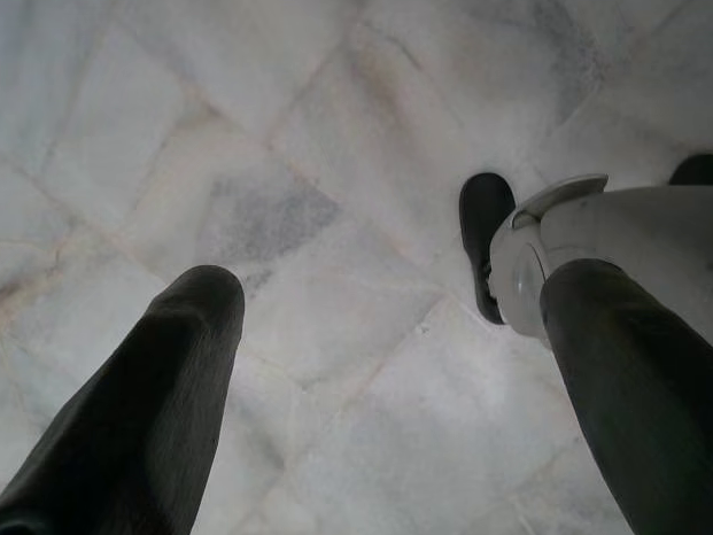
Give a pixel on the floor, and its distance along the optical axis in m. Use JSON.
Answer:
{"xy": [333, 103], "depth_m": 0.587}

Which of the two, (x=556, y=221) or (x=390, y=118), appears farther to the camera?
(x=390, y=118)

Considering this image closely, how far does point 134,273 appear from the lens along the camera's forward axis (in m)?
0.668

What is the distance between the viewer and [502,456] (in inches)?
25.17

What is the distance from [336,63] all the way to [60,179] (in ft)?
1.388

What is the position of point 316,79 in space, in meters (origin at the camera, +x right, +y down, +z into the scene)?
(-0.051, -0.236, 0.585)

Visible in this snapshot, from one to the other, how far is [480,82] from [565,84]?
99 millimetres

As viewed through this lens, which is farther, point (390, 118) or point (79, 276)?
point (79, 276)

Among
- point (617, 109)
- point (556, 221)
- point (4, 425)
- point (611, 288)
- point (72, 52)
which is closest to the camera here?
point (611, 288)

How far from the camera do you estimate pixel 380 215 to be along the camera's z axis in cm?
60.3

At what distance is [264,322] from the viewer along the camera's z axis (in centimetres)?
65.3

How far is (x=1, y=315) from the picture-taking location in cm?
71.3

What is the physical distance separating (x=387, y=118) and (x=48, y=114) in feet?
1.540

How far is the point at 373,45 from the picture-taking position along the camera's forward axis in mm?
569

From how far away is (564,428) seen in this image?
0.623m

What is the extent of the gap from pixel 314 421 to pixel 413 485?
0.550 feet

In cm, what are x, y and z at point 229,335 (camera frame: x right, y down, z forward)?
(-2.5, 1.3, 9.1)

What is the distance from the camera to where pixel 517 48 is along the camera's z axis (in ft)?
1.795
